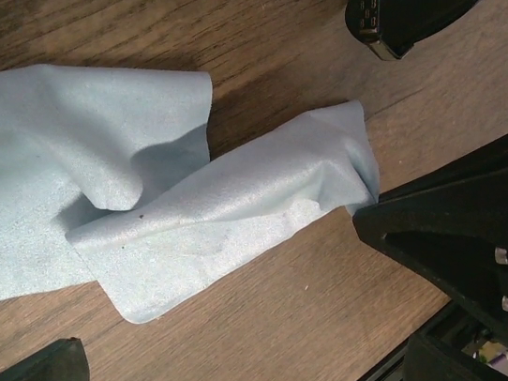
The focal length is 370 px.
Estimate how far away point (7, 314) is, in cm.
13.8
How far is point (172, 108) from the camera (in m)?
0.136
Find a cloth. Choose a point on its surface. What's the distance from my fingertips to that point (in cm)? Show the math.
Where the fingertips would meet: pixel (246, 357), depth ≈ 9.5 cm
Cloth: pixel (78, 177), depth ≈ 11.9 cm
Ahead = object depth - fingertip depth = 11.9 - 9.5 = 2.4 cm
Right of the fingertips ≈ -5.4 cm
Down from the fingertips ≈ -5.0 cm
Total distance = √(ahead² + right² + down²) = √(2.4² + (-5.4)² + (-5.0)²) = 7.7 cm
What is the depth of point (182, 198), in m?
0.127
